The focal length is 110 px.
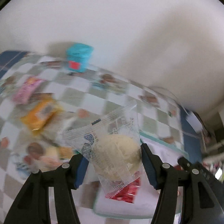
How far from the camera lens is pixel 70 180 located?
0.198ft

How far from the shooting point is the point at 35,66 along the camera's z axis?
0.313 metres

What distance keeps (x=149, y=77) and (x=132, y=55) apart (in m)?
0.125

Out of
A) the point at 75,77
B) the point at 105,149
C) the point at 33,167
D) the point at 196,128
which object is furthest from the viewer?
the point at 196,128

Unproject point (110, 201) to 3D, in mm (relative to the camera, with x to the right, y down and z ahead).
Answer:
(-5, 207, 180)

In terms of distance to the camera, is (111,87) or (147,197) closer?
(147,197)

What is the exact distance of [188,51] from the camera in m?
0.276

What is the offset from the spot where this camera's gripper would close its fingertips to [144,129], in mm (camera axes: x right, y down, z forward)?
(101, 13, 198)

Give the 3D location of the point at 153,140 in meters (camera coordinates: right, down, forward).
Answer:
(0.125, 0.083, 0.291)

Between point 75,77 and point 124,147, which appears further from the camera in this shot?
point 75,77

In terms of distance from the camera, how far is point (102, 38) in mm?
315

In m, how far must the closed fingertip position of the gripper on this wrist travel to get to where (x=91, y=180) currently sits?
0.142

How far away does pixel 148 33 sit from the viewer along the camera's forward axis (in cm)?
27.1

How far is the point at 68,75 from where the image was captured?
0.341 meters

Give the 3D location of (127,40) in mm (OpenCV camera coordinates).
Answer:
(52, -255, 310)

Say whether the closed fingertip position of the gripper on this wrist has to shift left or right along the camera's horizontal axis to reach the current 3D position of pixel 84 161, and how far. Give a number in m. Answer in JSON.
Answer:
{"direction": "left", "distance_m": 0.028}

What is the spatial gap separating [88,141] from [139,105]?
31.3 cm

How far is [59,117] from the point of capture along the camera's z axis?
0.750ft

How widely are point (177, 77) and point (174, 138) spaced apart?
26.1 centimetres

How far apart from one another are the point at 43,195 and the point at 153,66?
1.506 feet

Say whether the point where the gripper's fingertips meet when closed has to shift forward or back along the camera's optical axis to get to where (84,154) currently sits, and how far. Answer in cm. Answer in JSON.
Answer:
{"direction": "back", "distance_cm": 4.0}

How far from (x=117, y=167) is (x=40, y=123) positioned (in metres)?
0.200

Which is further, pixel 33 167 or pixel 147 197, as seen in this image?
pixel 147 197

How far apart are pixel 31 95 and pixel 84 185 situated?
0.956 feet

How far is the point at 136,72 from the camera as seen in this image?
1.341 feet

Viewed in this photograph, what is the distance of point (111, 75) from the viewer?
1.340 ft

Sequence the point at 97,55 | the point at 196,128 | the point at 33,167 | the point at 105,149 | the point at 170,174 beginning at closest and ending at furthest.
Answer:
1. the point at 170,174
2. the point at 105,149
3. the point at 33,167
4. the point at 97,55
5. the point at 196,128
